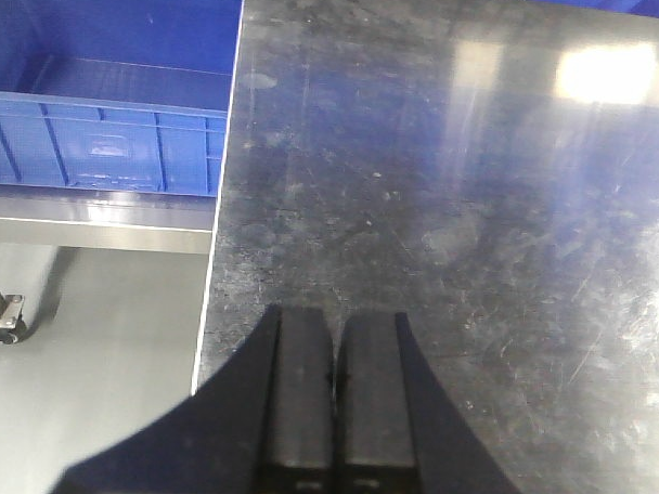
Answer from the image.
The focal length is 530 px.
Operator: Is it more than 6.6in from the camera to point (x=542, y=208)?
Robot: Yes.
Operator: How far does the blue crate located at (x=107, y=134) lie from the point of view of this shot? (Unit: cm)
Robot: About 70.2cm.
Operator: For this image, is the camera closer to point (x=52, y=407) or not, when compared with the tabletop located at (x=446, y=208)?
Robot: No.
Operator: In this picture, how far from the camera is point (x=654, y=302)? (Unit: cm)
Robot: About 29.8cm.
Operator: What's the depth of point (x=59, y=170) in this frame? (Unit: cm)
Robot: About 75.0cm.
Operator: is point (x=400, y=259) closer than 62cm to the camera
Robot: Yes.
